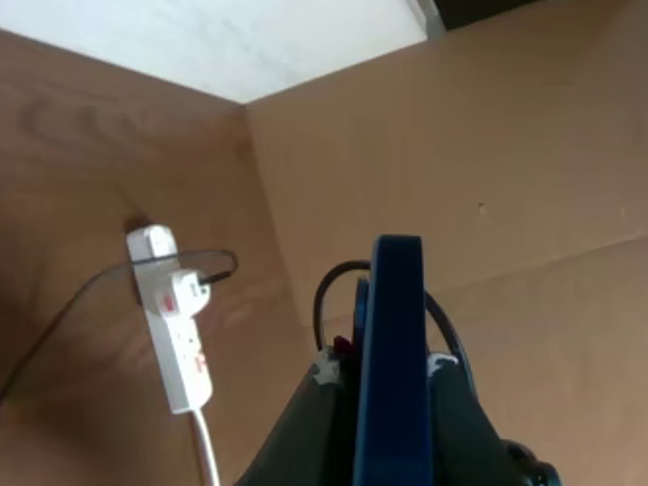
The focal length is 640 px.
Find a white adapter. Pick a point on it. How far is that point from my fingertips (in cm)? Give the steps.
Where the fingertips would meet: at (385, 389), depth ≈ 9.5 cm
White adapter: at (172, 289), depth ≈ 66.9 cm
Ahead = object depth - fingertip depth = 66.9 - 9.5 = 57.4 cm
Right of the fingertips ≈ -23.1 cm
Down from the fingertips ≈ 9.9 cm
Total distance = √(ahead² + right² + down²) = √(57.4² + (-23.1)² + 9.9²) = 62.7 cm
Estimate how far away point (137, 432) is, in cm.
62.2
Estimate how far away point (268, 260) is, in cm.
105.7
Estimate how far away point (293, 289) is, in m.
1.097
